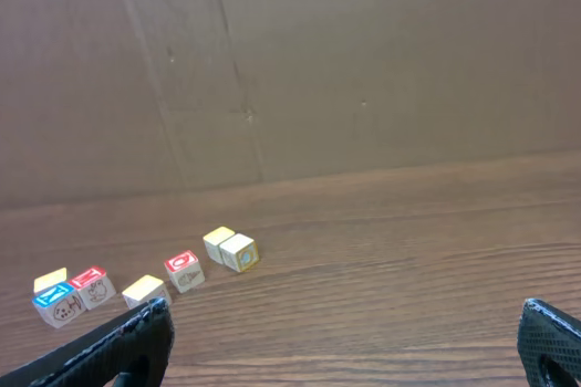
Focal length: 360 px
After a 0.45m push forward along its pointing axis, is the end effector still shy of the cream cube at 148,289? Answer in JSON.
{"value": false}
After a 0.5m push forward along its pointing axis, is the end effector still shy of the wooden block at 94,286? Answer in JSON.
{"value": false}
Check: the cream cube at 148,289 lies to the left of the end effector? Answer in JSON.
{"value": true}
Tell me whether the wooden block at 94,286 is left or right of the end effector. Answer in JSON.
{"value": "left"}
